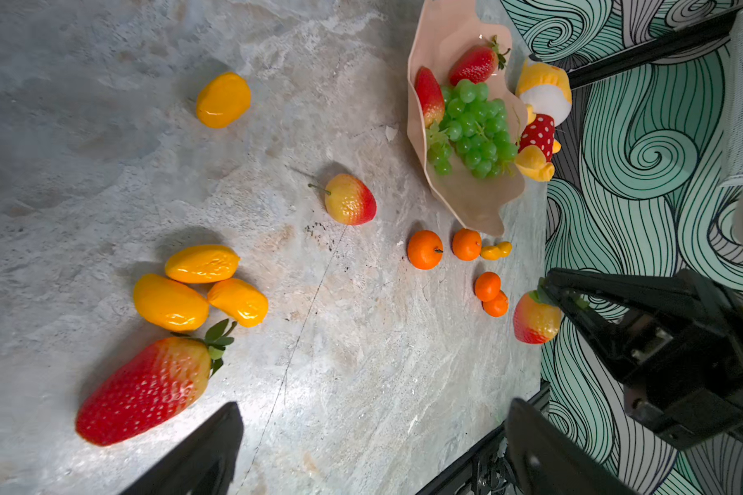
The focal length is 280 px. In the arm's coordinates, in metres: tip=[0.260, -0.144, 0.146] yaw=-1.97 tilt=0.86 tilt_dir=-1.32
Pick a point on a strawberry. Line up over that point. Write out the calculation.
Strawberry: pixel (537, 318)
Where the gripper would land: (237, 334)
Gap right in the image: about 0.187 m
Gap up in the image: about 0.003 m
Image right, in the arm's axes = (cos(yaw), sin(yaw)) = (cos(-1.97), sin(-1.97)) = (-0.389, -0.921)
Image up, in the arm's axes = (-sin(yaw), cos(yaw)) = (0.921, -0.389)
Move = gap right * image right + gap up * image up = 0.187 * (-0.389, -0.921) + 0.003 * (0.921, -0.389) = (-0.070, -0.173) m
Target = tip + move = (0.260, -0.144) + (-0.070, -0.173) = (0.190, -0.317) m
Distance to move = sqrt((-0.070)^2 + (-0.173)^2) = 0.187 m
Lined up before the move (within 0.02 m)? 0.187 >= 0.02, so no
